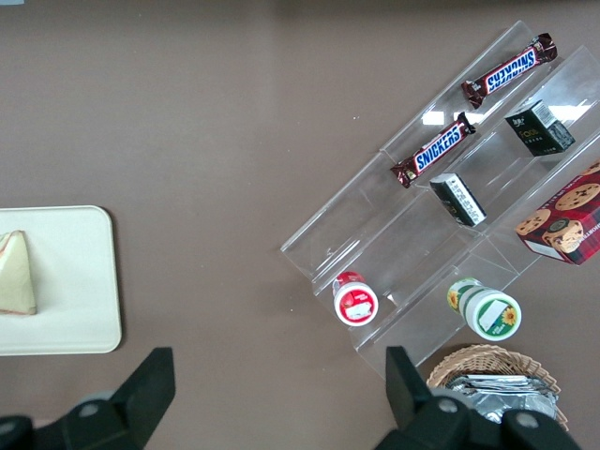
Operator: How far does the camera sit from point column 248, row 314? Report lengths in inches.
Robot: 25.0 inches
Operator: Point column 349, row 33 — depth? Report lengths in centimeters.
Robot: 58.9 centimeters
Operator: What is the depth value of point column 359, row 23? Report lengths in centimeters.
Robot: 58.8 centimeters
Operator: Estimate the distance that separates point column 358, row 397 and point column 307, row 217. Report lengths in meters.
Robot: 0.330 meters
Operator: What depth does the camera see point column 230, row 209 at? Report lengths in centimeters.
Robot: 61.9 centimeters
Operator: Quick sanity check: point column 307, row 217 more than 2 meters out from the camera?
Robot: no
